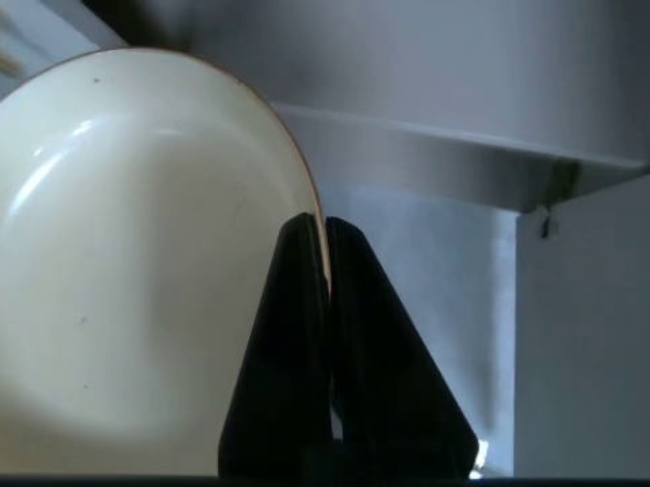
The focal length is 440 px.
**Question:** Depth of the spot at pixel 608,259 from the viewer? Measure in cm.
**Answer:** Around 33.7 centimeters.

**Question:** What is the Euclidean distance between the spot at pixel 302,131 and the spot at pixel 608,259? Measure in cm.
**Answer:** Around 42.6 centimeters.

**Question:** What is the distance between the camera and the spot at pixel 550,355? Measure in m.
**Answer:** Around 0.446 meters.

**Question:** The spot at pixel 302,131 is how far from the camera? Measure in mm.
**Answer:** Around 644 millimeters.

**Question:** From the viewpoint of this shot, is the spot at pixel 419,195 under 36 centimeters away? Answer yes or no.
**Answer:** No.

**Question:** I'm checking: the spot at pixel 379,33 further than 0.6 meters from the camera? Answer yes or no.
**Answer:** No.

